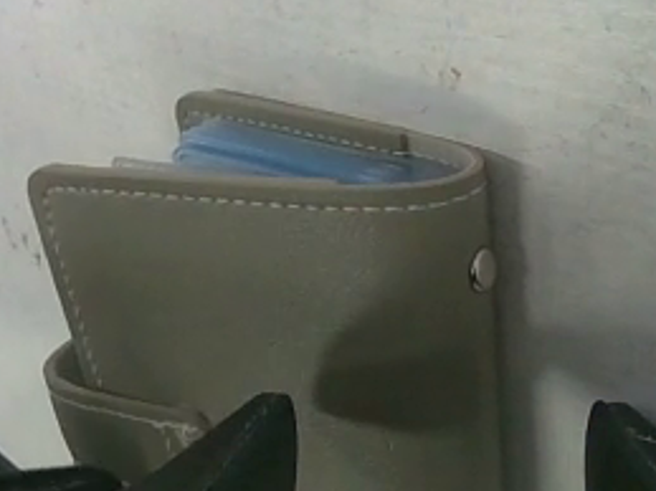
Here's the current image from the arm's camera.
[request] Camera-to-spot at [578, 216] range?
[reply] 13.6 cm
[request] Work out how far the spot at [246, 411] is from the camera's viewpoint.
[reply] 13.6 cm
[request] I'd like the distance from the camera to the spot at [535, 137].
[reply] 13.7 cm
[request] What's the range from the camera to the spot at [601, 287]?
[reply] 13.7 cm
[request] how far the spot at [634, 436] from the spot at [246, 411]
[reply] 5.1 cm
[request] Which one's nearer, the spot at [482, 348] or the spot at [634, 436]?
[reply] The spot at [634, 436]
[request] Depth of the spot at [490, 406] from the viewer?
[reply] 15.1 cm
